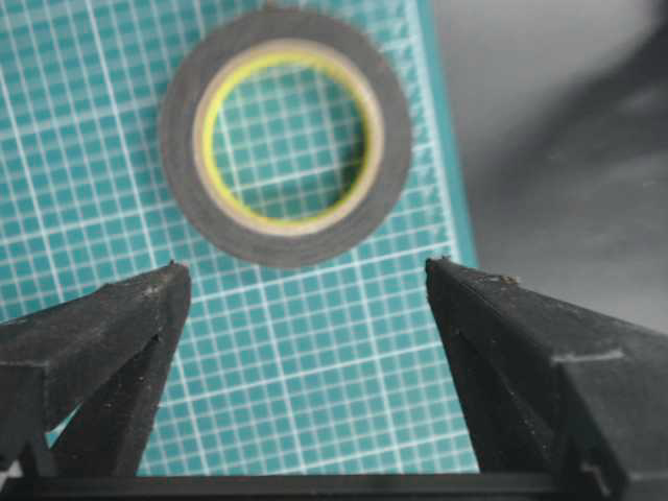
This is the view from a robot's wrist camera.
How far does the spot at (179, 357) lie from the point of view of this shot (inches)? About 13.5 inches.
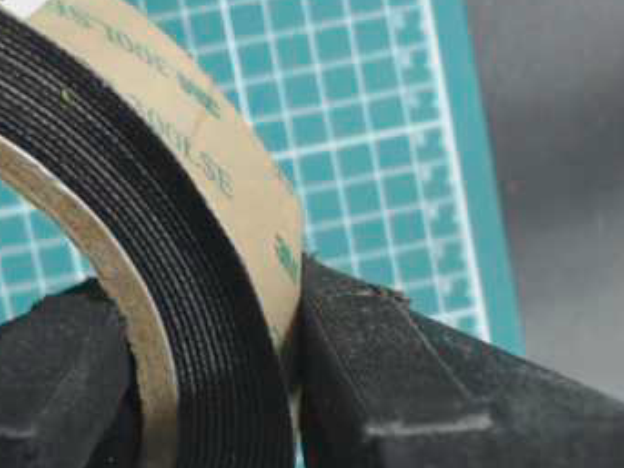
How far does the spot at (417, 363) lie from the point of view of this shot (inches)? About 4.2 inches.
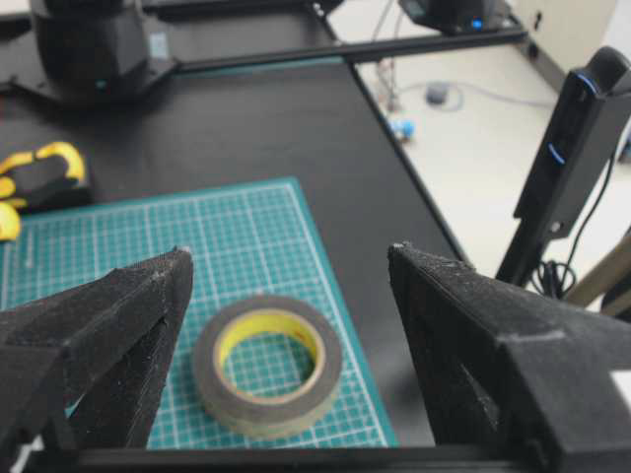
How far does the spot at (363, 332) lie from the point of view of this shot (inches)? About 21.3 inches.
